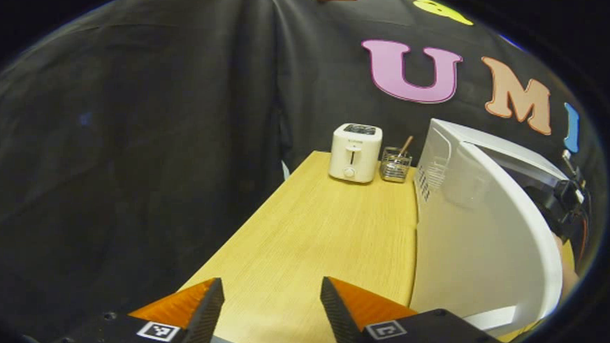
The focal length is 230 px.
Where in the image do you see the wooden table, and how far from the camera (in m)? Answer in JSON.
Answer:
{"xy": [307, 239], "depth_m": 0.399}

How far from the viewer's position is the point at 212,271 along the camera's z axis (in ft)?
1.029

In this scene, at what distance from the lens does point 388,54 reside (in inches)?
22.84

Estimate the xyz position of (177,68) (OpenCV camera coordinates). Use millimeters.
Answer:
(-257, -265, 378)

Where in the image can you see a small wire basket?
(395, 164)

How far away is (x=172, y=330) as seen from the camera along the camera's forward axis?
0.168ft

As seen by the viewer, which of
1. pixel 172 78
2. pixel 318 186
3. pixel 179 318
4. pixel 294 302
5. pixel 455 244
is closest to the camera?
pixel 179 318

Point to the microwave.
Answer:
(481,246)

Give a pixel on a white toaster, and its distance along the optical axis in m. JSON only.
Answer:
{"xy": [354, 152], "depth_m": 0.545}

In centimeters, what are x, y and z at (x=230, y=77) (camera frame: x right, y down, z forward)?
(-18.2, -28.6, 51.6)

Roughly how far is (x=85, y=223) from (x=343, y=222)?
20.36 inches

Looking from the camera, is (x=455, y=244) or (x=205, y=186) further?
(x=205, y=186)

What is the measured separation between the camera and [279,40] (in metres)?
0.638

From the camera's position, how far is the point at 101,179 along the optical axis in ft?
0.909

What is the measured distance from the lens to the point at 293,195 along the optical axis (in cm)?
53.5

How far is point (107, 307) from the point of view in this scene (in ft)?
0.848

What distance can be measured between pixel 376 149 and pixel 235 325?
20.73 inches

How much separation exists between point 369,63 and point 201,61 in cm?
49.1

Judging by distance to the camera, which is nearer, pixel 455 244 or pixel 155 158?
pixel 455 244

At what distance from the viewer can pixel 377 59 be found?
603mm

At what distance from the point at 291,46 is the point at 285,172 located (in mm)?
556
